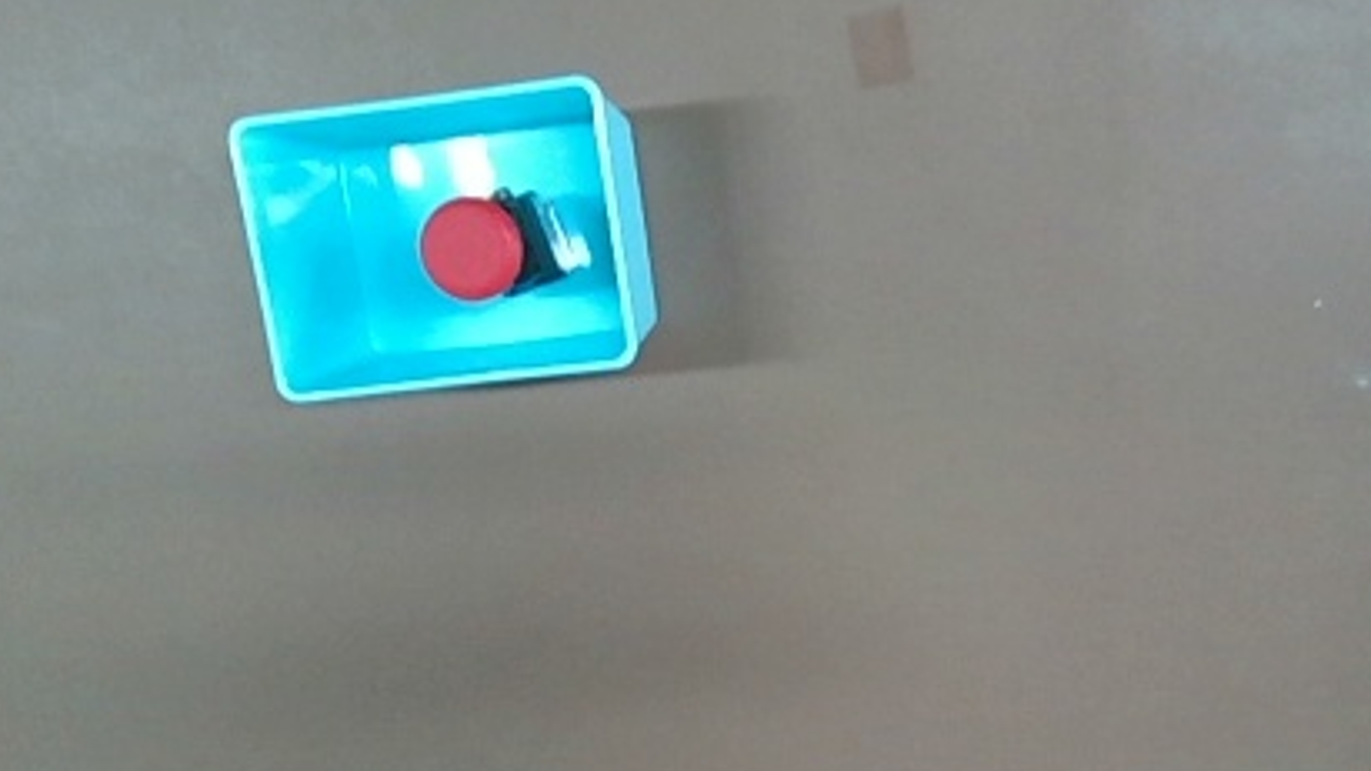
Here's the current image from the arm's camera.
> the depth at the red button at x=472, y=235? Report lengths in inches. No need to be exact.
Approximately 19 in.
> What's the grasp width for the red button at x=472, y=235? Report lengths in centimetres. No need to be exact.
Approximately 4 cm.
